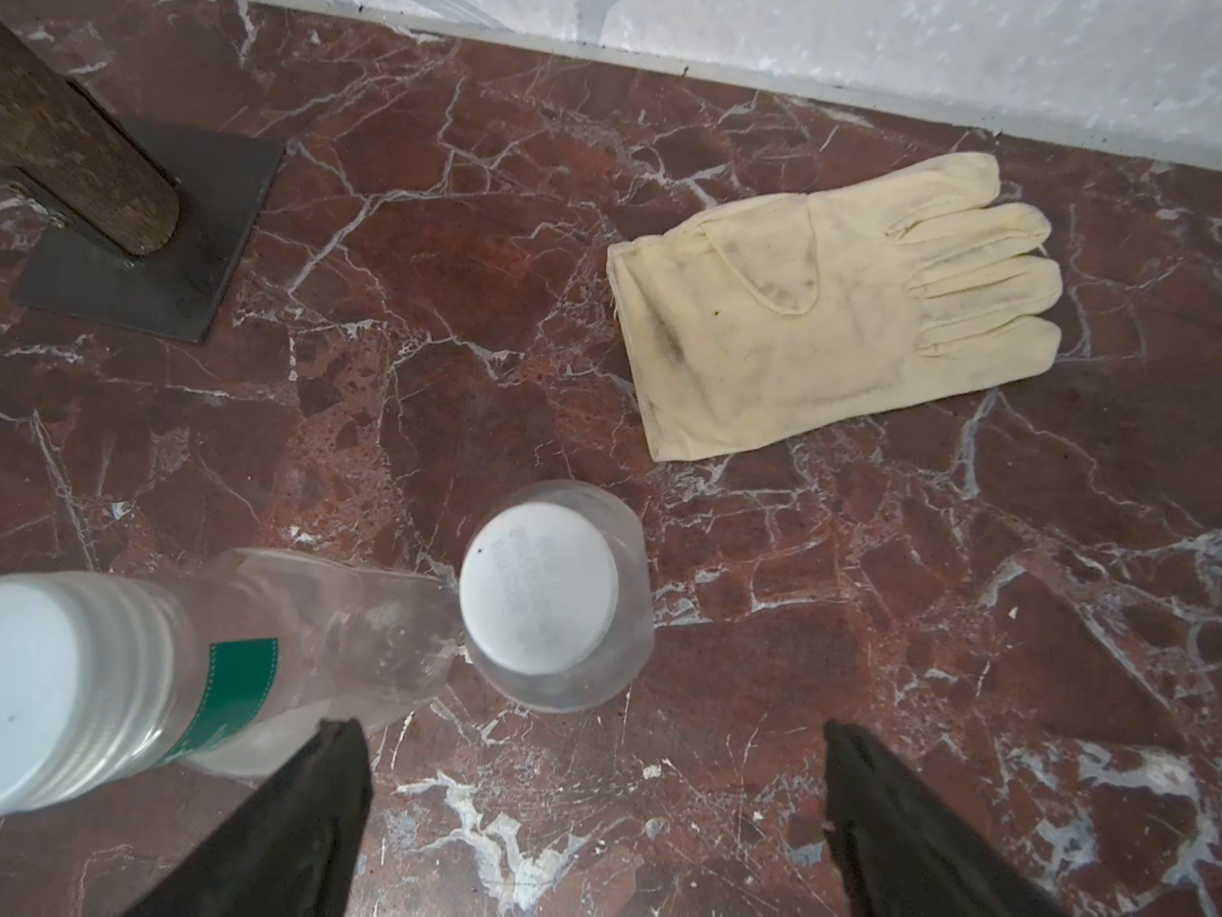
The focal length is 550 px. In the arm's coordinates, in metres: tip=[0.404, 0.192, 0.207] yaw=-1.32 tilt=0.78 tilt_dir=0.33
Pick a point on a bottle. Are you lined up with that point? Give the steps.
Bottle: at (60, 680)
Where the gripper would land if lowered straight down: (621, 665)
Gap right in the image ≈ -0.095 m
Gap up in the image ≈ 0.009 m, after correcting for the viewing angle (in raw pixels, the point is below the landing spot)
Image right, in the arm's axes = (cos(yaw), sin(yaw)) = (cos(-1.32), sin(-1.32)) = (0.248, -0.969)
Image up, in the arm's axes = (-sin(yaw), cos(yaw)) = (0.969, 0.248)
Move = gap right × image right + gap up × image up = -0.095 × (0.248, -0.969) + 0.009 × (0.969, 0.248) = (-0.015, 0.094) m
New position = tip + move = (0.404, 0.192) + (-0.015, 0.094) = (0.389, 0.286) m
Distance to move = √((-0.015)² + 0.094²) = 0.095 m
Lined up (within 0.02 m)? 0.095 ≥ 0.02, so no
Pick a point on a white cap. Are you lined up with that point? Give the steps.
White cap: at (539, 575)
Where the gripper would land if lowered straight down: (621, 665)
Gap right in the image ≈ -0.016 m
Gap up in the image ≈ 0.030 m
Image right, in the arm's axes = (cos(yaw), sin(yaw)) = (cos(-1.32), sin(-1.32)) = (0.248, -0.969)
Image up, in the arm's axes = (-sin(yaw), cos(yaw)) = (0.969, 0.248)
Move = gap right × image right + gap up × image up = -0.016 × (0.248, -0.969) + 0.030 × (0.969, 0.248) = (0.025, 0.023) m
New position = tip + move = (0.404, 0.192) + (0.025, 0.023) = (0.429, 0.215) m
Distance to move = √(0.025² + 0.023²) = 0.034 m
Lined up (within 0.02 m)? 0.034 ≥ 0.02, so no
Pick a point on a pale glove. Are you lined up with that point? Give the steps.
Pale glove: at (860, 299)
Where the gripper would land if lowered straight down: (621, 665)
Gap right in the image ≈ 0.141 m
Gap up in the image ≈ 0.189 m
Image right, in the arm's axes = (cos(yaw), sin(yaw)) = (cos(-1.32), sin(-1.32)) = (0.248, -0.969)
Image up, in the arm's axes = (-sin(yaw), cos(yaw)) = (0.969, 0.248)
Move = gap right × image right + gap up × image up = 0.141 × (0.248, -0.969) + 0.189 × (0.969, 0.248) = (0.218, -0.090) m
New position = tip + move = (0.404, 0.192) + (0.218, -0.090) = (0.622, 0.102) m
Distance to move = √(0.218² + (-0.090)²) = 0.236 m
Lined up (within 0.02 m)? 0.236 ≥ 0.02, so no
